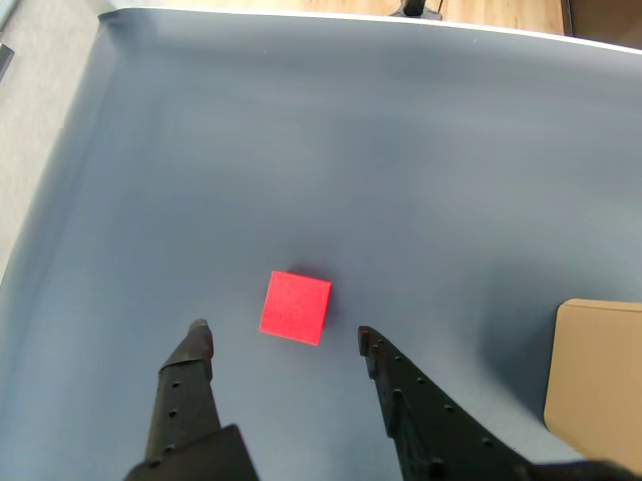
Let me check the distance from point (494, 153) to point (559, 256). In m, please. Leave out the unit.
0.084
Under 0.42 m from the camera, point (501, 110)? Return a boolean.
True
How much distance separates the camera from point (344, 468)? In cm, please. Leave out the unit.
16.4
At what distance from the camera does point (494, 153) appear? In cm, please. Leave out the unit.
18.0
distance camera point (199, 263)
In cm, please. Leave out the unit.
18.3
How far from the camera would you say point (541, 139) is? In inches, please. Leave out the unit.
7.0
